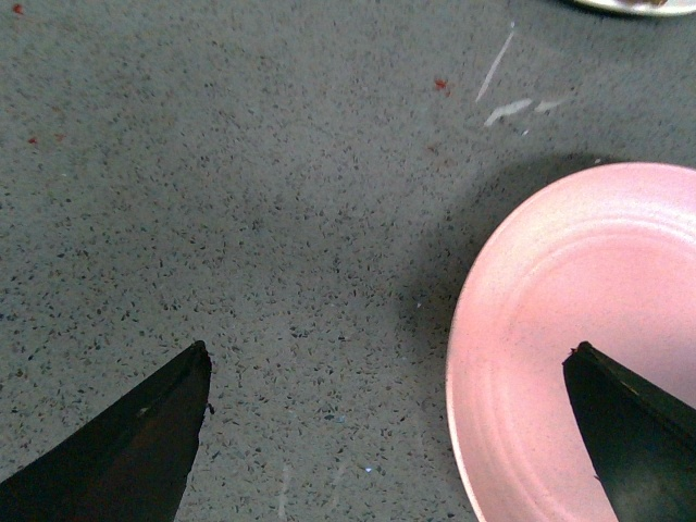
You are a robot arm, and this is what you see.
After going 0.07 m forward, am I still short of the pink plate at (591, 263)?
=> yes
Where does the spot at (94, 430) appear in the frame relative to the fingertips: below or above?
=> below
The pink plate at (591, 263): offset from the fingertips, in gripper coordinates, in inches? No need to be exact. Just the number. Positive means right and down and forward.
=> 5, 2, 5
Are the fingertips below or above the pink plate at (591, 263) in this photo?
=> below
